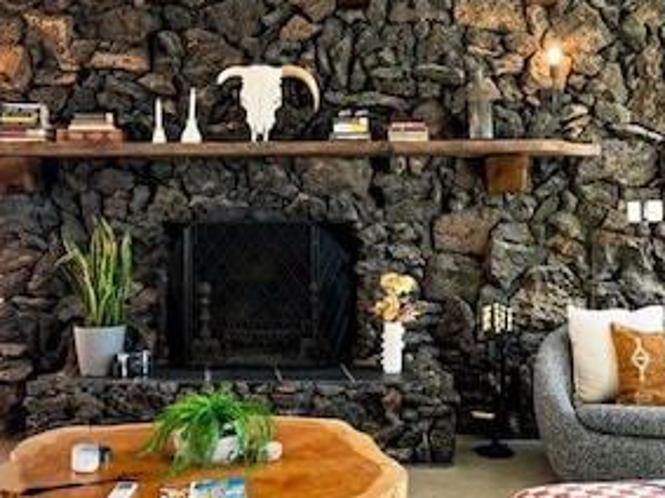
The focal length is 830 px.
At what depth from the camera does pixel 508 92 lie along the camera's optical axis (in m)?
4.85

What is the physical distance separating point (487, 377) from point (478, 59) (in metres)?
1.85

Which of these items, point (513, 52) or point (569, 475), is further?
point (513, 52)

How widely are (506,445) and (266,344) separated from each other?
1.48 metres

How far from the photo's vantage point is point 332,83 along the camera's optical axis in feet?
15.8

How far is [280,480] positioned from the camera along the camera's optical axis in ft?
8.55

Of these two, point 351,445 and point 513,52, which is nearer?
point 351,445

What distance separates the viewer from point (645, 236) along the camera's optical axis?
486 centimetres

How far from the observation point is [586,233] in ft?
16.0

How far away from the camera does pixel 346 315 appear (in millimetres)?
4907

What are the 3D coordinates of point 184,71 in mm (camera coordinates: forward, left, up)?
(4842, 850, 1023)

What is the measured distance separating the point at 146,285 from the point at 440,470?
1.99 meters

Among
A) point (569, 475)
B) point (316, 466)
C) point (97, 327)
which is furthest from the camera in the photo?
point (97, 327)

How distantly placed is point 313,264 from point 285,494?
97.6 inches

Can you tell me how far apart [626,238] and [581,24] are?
4.20 ft

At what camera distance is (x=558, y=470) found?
3.85 m

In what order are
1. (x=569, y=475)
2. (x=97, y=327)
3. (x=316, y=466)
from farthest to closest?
(x=97, y=327) > (x=569, y=475) > (x=316, y=466)

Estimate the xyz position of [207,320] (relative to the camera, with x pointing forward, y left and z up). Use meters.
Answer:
(4.90, 0.73, -0.42)

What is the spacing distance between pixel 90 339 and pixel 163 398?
1.76 ft

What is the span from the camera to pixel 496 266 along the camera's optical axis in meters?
4.81

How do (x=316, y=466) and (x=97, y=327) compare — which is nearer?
(x=316, y=466)

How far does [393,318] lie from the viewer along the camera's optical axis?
453 centimetres

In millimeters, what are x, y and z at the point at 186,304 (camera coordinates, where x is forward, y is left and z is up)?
(4893, 847, -323)
